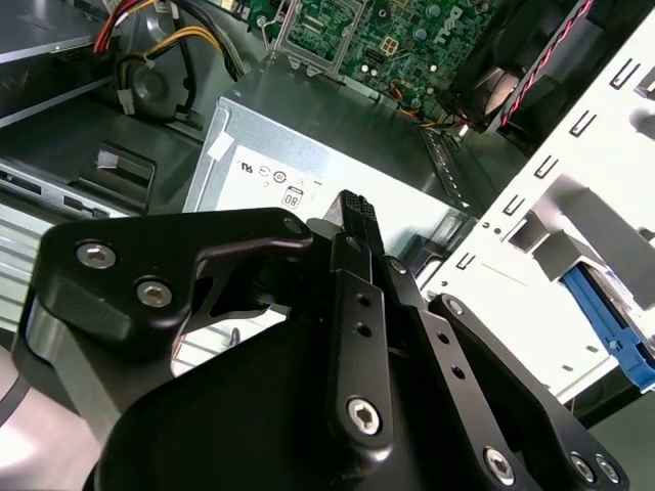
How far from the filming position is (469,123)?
21.1 cm

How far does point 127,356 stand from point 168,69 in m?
0.315

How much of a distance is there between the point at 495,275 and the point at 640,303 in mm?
167

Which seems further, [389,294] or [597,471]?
[389,294]

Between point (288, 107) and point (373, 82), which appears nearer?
point (288, 107)

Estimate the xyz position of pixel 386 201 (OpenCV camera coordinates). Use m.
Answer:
(0.031, -0.022, 0.212)

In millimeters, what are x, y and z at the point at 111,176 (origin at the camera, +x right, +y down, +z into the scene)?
(-116, -36, 216)

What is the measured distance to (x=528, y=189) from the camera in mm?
187

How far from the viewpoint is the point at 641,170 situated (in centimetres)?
35.0

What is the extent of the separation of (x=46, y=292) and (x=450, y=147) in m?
0.291

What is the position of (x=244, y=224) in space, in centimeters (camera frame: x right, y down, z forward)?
(-2.1, -0.5, 10.4)

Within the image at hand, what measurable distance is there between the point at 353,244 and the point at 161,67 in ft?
0.927

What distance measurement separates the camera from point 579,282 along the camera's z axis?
1.162ft

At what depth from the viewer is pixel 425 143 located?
0.943 feet

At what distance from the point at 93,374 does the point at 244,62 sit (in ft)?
0.968

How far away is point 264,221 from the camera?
0.109m

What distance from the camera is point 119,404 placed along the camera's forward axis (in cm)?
6.2

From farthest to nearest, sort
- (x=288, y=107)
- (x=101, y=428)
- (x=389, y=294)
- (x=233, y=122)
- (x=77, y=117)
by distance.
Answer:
1. (x=77, y=117)
2. (x=288, y=107)
3. (x=233, y=122)
4. (x=389, y=294)
5. (x=101, y=428)

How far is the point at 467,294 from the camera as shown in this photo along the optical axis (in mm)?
445

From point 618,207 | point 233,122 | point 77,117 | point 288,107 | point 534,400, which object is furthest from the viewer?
point 618,207

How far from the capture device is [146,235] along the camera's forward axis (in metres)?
0.084

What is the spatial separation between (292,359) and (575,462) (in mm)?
57

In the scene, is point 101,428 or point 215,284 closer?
point 101,428
